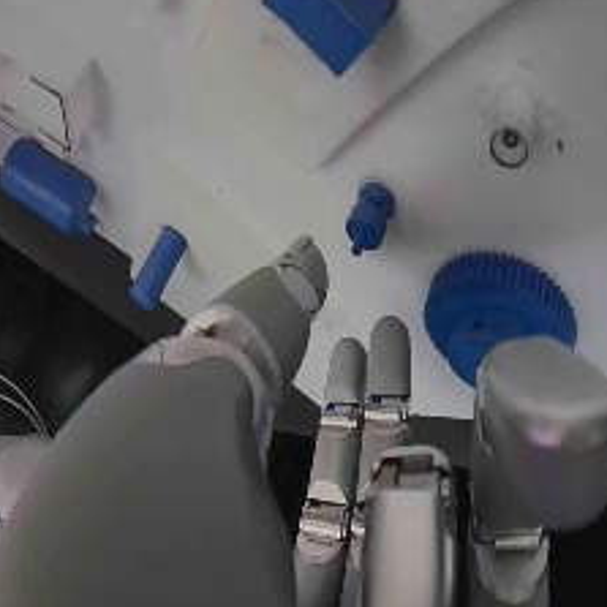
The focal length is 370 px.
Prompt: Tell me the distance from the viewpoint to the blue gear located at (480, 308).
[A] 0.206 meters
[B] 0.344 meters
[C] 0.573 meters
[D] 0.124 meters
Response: D

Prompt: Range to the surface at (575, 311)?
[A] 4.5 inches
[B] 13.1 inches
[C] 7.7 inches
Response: A

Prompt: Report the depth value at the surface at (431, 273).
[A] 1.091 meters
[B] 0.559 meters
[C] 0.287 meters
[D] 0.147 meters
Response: D

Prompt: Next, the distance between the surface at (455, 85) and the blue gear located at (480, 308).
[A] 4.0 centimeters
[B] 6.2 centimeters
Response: B

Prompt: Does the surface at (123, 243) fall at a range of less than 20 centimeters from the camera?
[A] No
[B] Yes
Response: A

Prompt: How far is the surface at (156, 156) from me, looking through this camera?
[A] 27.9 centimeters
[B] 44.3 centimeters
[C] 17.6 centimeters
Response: C

